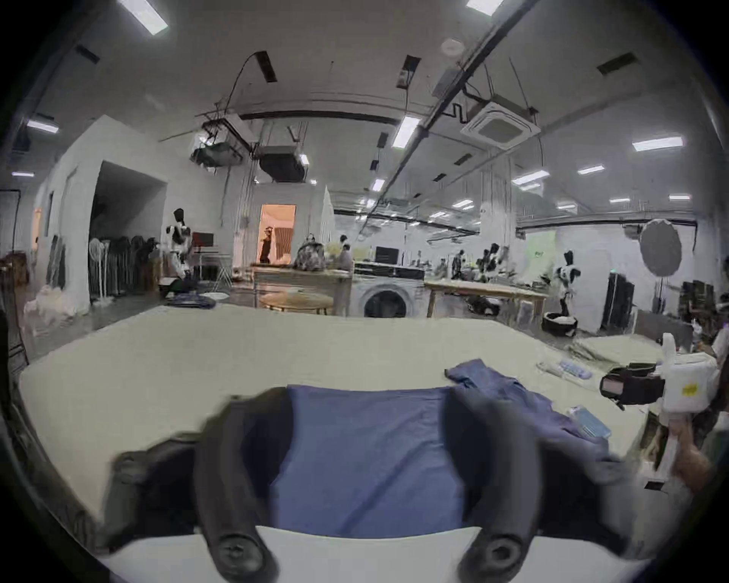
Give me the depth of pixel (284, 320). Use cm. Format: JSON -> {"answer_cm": 97.6}
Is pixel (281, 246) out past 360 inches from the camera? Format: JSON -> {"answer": false}
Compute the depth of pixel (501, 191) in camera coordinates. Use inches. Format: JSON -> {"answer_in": 229.1}
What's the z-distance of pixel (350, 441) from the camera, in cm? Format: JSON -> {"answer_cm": 33.0}
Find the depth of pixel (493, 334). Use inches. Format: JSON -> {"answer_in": 40.1}
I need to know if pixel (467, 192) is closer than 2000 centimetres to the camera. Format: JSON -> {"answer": true}
